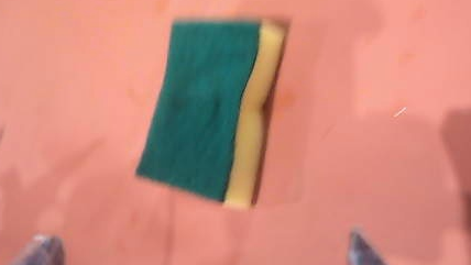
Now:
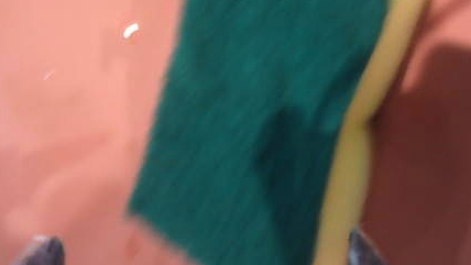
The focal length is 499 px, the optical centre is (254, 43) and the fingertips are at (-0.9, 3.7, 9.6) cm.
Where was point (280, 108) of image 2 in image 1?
[215, 99]
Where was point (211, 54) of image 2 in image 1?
[182, 81]
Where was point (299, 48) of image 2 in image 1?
[223, 71]
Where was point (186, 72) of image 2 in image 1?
[170, 91]
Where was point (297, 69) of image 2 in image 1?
[222, 80]
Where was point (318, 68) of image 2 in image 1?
[231, 77]
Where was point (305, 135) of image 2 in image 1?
[227, 108]
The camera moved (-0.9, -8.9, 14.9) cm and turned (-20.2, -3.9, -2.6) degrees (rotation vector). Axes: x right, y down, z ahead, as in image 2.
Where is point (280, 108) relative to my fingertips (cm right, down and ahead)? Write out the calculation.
In image 1: (215, 99)
Lens distortion: small
With the camera's turn undone = (215, 99) rotated by (20.2, 3.9, 2.6) degrees = (250, -81)
Shift in y = -81 - 108 = -189 px
Pixels from centre = -81 - 43 = -124 px
Depth = (focal length * move down - pixels from centre * move ahead) / shift = (499 * (-8.9) - (-124) * 14.9) / (-189) = (-4441.1 - (-1847.6)) / (-189) = -2593.5 / (-189) = 13.7 cm
Right of the camera = (x - centre x) * depth / focal length = (280 - 254) * 13.7 / 499 = 0.7 cm
Down from the camera = (y - centre y) * depth / focal length = (108 - 43) * 13.7 / 499 = 1.8 cm
From the fingertips = (right, down, depth) - fingertips = (0.7, 1.8, 13.7) - (-0.9, 3.7, 9.6) = (1.6, -1.9, 4.1) cm
Between the fingers? no
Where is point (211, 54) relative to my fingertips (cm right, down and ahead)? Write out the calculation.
In image 1: (182, 81)
Lens distortion: small
With the camera's turn undone = (182, 81) rotated by (20.2, 3.9, 2.6) degrees = (217, -101)
Shift in y = -101 - 54 = -155 px
Pixels from centre = -101 - 43 = -144 px
Depth = (focal length * move down - pixels from centre * move ahead) / shift = (499 * (-8.9) - (-144) * 14.9) / (-155) = (-4441.1 - (-2145.6)) / (-155) = -2295.5 / (-155) = 14.8 cm
Right of the camera = (x - centre x) * depth / focal length = (211 - 254) * 14.8 / 499 = -1.3 cm
Down from the camera = (y - centre y) * depth / focal length = (54 - 43) * 14.8 / 499 = 0.3 cm
From the fingertips = (right, down, depth) - fingertips = (-1.3, 0.3, 14.8) - (-0.9, 3.7, 9.6) = (-0.4, -3.4, 5.2) cm
Between the fingers? no
